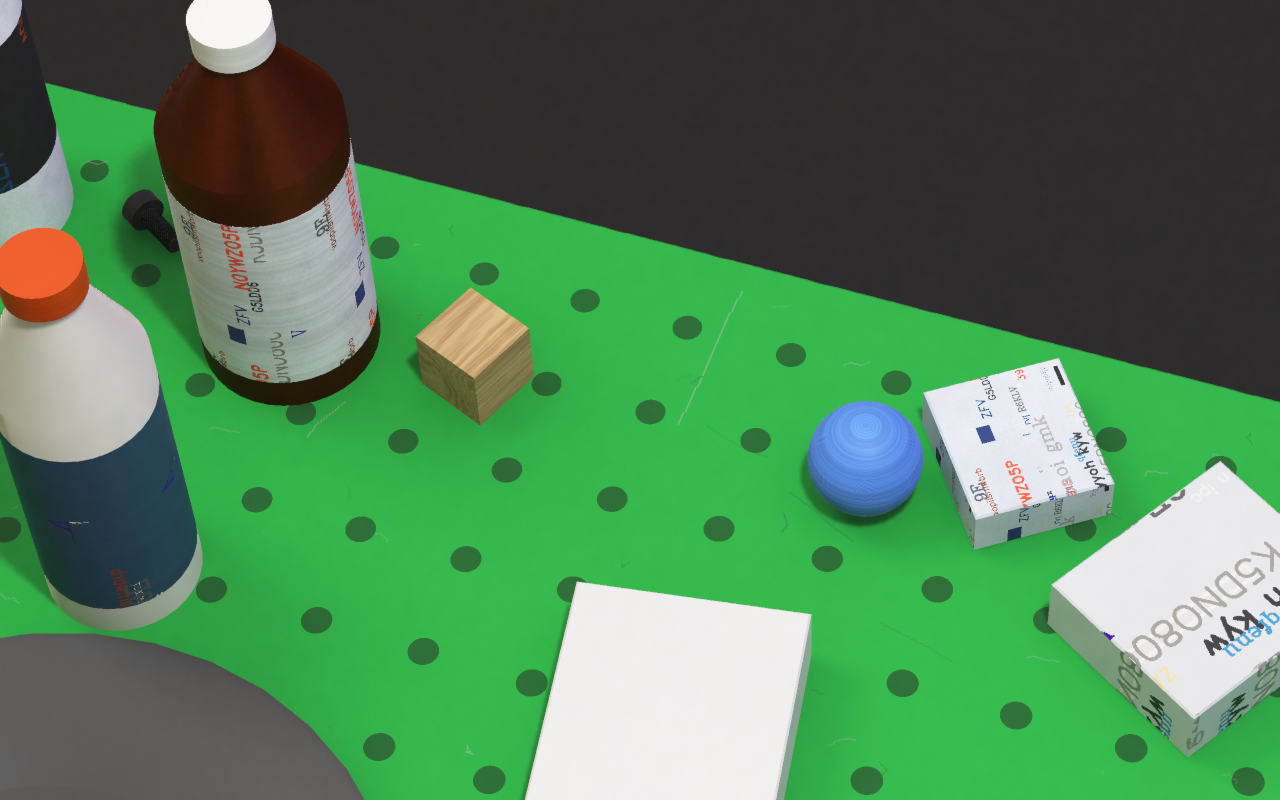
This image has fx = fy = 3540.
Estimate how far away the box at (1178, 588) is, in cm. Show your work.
Actual span ≈ 7.7 cm
Endpoints: (1131, 527), (1263, 698)
Span in pixels = sqrt((1263 - 1131)^2 + (698 - 527)^2) = 216 px
Distance from the camera = focal length * actual span / span in pixels = 3540 * 7.7 / 216 = 126.2 cm
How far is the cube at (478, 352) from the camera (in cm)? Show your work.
Actual span ≈ 4.4 cm
Endpoints: (435, 392), (515, 319)
Span in pixels = sqrt((515 - 435)^2 + (392 - 319)^2) = 108 px
Distance from the camera = focal length * actual span / span in pixels = 3540 * 4.4 / 108 = 144.2 cm
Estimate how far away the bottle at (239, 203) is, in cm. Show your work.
Actual span ≈ 6.8 cm
Endpoints: (172, 215), (357, 183)
Span in pixels = sqrt((357 - 172)^2 + (215 - 183)^2) = 188 px
Distance from the camera = focal length * actual span / span in pixels = 3540 * 6.8 / 188 = 128.0 cm
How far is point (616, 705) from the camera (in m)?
1.246
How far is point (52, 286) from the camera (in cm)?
117.0
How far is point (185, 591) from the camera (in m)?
1.310
